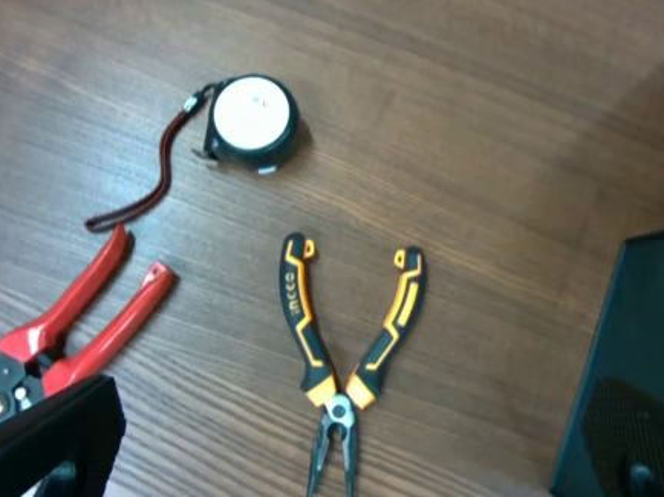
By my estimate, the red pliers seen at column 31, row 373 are 10.9 inches from the camera.
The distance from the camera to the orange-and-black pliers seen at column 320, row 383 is 11.4 inches.
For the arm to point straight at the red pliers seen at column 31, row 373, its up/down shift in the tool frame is 5.0 inches down.
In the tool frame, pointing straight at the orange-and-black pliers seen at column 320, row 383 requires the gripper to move down.
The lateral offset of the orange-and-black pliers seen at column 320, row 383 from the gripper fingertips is 0.8 inches left.
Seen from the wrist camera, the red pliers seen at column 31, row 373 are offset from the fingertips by 7.2 inches left.
